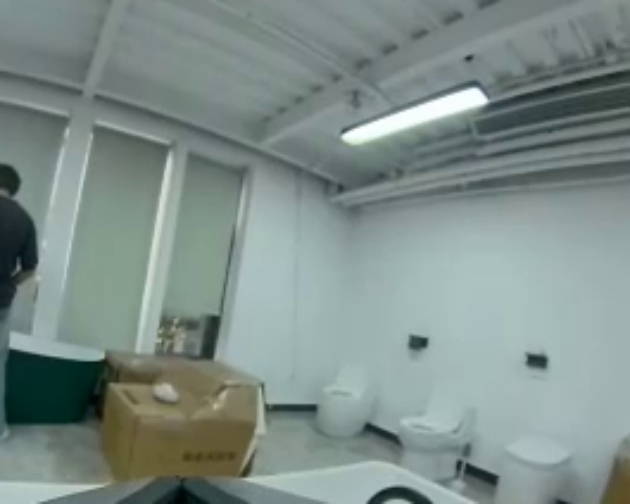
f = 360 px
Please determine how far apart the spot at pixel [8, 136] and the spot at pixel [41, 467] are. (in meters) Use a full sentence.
The spot at pixel [8, 136] and the spot at pixel [41, 467] sit about 2.601 meters from each other.
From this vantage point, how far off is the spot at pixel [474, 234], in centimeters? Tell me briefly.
The spot at pixel [474, 234] sits 347.7 centimeters from the camera.
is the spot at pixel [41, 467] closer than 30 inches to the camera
No.
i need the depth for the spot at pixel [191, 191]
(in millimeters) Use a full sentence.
Along the camera's viewing axis, the spot at pixel [191, 191] is 3288 millimeters out.
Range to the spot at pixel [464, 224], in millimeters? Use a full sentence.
The range from the camera to the spot at pixel [464, 224] is 3564 millimeters.
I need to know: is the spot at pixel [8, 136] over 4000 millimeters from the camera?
No.
